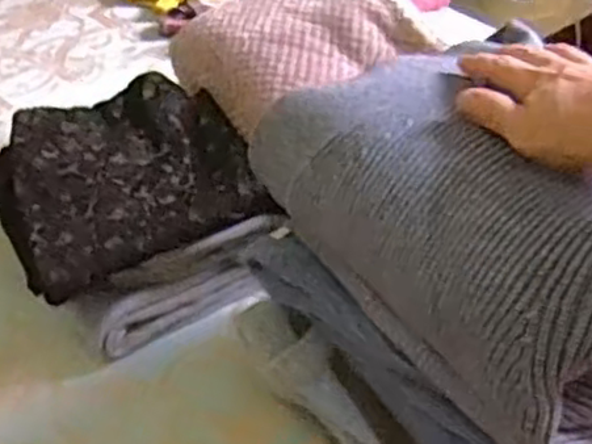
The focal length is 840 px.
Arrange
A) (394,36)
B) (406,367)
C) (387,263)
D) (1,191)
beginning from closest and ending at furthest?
(387,263)
(406,367)
(1,191)
(394,36)

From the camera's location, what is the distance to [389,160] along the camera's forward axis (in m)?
0.53

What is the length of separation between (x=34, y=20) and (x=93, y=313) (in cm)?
75.1

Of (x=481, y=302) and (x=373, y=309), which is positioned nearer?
(x=481, y=302)

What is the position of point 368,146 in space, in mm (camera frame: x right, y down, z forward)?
(47, -49, 547)

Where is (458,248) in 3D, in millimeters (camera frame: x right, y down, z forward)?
(92, 15, 475)

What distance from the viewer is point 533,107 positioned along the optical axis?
1.620ft

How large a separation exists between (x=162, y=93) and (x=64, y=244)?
0.23 m

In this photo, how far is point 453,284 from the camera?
47.0cm

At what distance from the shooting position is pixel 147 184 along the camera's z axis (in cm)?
80.1

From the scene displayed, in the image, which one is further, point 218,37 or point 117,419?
point 218,37

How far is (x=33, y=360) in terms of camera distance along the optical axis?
0.78m

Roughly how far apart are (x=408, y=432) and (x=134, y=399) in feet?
0.88

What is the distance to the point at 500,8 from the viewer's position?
245.1cm

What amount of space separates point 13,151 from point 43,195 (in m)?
0.08

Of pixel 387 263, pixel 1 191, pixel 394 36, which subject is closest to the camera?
pixel 387 263

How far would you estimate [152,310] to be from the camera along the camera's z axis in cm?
78.7

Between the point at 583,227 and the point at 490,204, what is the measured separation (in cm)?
5.4

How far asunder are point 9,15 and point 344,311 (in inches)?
40.41

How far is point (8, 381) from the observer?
2.535ft

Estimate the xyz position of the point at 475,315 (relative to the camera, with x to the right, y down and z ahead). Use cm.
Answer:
(9.8, 5.1, 45.7)

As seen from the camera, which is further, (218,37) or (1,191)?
(218,37)

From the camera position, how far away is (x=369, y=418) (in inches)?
23.90
